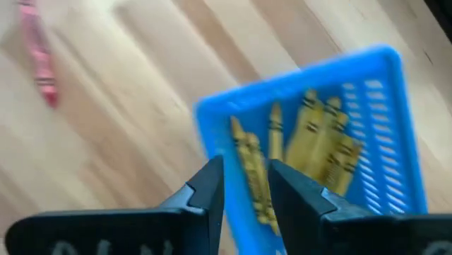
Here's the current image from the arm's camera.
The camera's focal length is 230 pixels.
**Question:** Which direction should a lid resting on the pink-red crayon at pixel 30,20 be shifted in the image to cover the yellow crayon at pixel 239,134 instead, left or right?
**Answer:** Right

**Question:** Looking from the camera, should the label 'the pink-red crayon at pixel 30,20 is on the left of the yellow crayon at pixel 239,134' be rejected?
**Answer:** No

